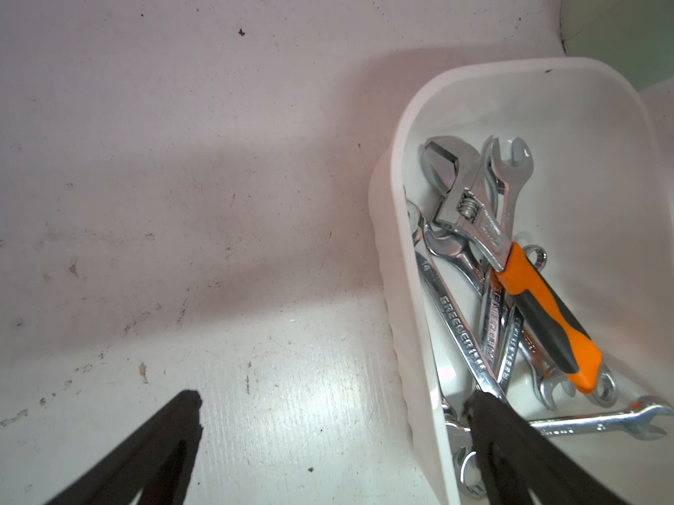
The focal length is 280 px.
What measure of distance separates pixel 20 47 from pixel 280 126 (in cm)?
13.8

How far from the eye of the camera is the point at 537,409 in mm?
217

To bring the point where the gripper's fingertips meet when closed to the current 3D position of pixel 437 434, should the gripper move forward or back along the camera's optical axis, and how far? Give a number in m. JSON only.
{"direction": "forward", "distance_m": 0.039}

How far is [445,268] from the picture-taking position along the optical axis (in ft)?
0.663

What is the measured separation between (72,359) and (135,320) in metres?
0.034

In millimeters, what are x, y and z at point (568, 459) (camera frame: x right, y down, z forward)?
(53, 44, 66)

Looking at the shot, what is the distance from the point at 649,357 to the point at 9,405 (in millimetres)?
370

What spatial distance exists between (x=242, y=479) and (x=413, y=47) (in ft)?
0.933

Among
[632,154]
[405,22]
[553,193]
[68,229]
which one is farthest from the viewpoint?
[553,193]

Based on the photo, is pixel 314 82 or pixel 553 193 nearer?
pixel 314 82

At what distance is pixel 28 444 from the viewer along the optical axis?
0.144m

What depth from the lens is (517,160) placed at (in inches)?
8.50

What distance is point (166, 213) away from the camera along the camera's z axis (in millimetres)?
160

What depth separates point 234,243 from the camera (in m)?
0.168

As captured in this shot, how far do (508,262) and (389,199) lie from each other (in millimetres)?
117

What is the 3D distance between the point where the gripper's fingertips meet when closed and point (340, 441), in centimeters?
10.7

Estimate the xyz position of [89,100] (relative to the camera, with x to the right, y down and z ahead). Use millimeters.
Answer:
(-136, -79, 152)

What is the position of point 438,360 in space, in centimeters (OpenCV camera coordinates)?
(7.0, 7.0, 19.7)

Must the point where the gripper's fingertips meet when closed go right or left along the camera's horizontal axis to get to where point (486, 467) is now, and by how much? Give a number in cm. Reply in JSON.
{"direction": "right", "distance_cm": 4.6}

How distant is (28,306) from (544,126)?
1.079 feet

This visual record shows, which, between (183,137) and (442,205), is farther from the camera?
(442,205)

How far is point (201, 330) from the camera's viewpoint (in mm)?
164

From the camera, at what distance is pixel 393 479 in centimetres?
19.0

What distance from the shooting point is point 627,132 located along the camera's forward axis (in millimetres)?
168

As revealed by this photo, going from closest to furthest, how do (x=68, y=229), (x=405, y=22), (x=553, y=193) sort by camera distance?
1. (x=68, y=229)
2. (x=405, y=22)
3. (x=553, y=193)

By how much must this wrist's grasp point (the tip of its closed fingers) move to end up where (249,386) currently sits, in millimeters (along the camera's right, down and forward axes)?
(-51, 26, 74)
